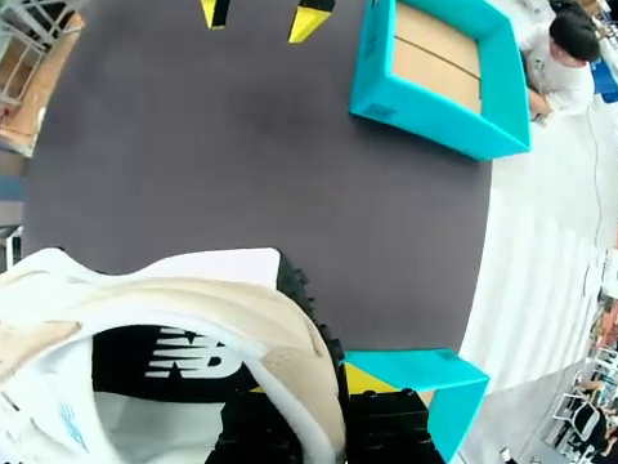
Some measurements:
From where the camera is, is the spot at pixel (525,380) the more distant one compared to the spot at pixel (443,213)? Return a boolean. true
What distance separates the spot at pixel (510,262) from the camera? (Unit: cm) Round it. 146 cm
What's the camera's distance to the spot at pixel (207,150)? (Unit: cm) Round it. 39 cm
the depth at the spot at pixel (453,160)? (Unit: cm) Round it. 47 cm
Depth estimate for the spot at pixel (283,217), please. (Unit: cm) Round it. 42 cm
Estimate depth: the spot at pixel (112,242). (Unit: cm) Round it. 37 cm
